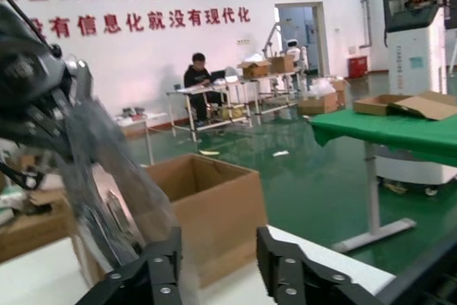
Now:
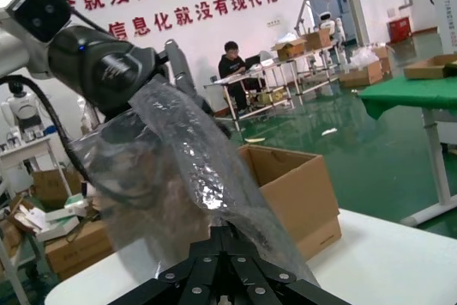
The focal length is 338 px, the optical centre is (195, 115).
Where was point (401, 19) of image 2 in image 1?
[360, 57]
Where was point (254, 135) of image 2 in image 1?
[209, 148]
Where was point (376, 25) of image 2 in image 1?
[338, 59]
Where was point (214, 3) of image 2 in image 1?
[189, 13]
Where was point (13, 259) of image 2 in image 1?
out of view
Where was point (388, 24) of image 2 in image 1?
[348, 60]
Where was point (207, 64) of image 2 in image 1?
[173, 71]
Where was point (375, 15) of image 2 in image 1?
[338, 49]
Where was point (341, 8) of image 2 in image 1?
[308, 38]
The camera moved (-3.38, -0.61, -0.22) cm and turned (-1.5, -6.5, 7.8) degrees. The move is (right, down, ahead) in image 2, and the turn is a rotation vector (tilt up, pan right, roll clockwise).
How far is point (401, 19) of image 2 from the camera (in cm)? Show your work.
Same point in image 1: (360, 57)
Lens distortion: small
With the camera's turn undone = (360, 57) rotated by (1.5, 6.5, -7.8) degrees = (401, 18)
Parallax in y = 18 - 19 = -1 px, too small to triangulate
Depth by eye ~ 670.9 cm
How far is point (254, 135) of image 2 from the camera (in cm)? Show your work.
Same point in image 1: (209, 148)
Lens distortion: small
With the camera's turn undone = (209, 148) rotated by (1.5, 6.5, -7.8) degrees = (251, 135)
Parallax in x = 251 - 254 = -3 px, too small to triangulate
Depth by eye ~ 419.3 cm
